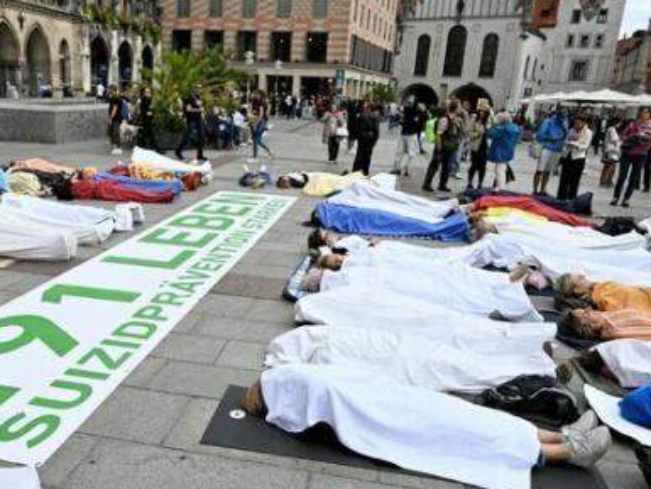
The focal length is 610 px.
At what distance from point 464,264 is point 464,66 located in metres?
63.2

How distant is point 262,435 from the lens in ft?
12.2

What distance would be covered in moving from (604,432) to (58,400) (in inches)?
132

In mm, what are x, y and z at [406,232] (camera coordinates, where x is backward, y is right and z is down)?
(-9399, 1152, -171)

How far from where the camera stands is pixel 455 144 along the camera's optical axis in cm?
1362

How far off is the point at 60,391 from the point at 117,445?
80 cm

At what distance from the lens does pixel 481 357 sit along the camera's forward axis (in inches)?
177

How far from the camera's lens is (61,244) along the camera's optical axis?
6654 millimetres

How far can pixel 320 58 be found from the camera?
51966mm

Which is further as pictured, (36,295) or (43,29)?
(43,29)

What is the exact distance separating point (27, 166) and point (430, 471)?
32.3ft

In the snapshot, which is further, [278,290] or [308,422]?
[278,290]

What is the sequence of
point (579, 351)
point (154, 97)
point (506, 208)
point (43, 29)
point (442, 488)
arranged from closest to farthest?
point (442, 488)
point (579, 351)
point (506, 208)
point (154, 97)
point (43, 29)

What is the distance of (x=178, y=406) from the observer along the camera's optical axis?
400 centimetres

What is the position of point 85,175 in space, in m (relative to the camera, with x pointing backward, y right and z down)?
(-10.24, -4.25, -1.22)

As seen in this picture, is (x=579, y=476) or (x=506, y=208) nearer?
(x=579, y=476)

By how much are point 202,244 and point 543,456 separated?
5596 millimetres

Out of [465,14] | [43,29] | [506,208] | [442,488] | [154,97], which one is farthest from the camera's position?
[465,14]

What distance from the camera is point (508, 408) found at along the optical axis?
411cm

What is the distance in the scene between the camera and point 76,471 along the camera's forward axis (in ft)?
10.5

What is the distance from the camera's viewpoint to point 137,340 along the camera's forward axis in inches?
195

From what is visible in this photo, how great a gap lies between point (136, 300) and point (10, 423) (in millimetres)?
2382

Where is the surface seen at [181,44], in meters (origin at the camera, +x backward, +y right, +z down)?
(-55.04, -13.46, -18.35)
